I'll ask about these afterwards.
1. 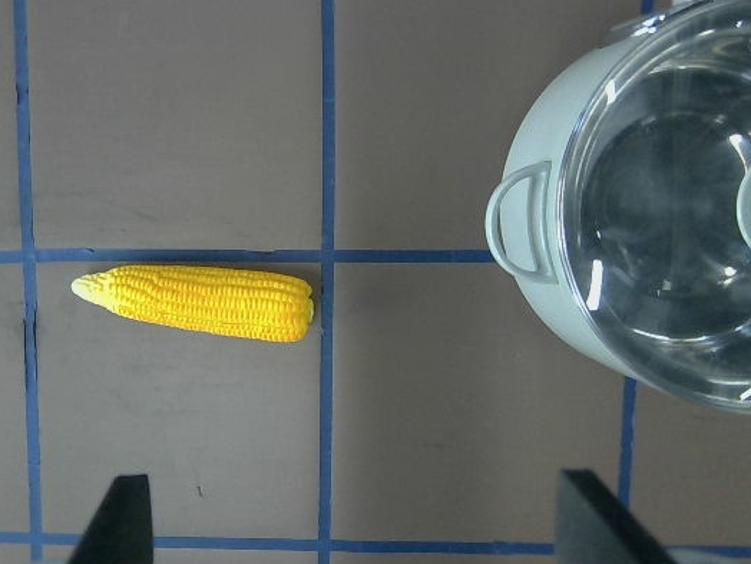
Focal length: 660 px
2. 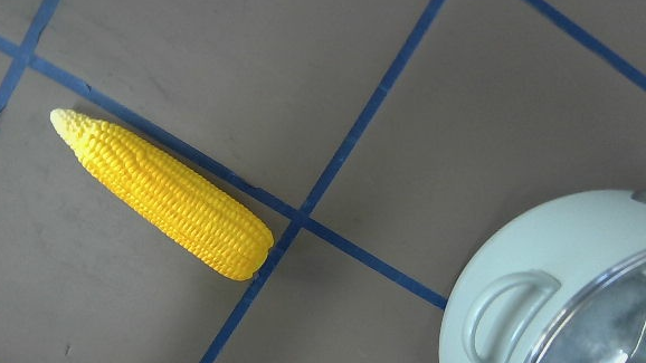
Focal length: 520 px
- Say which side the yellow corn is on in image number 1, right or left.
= left
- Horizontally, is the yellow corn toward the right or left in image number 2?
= left
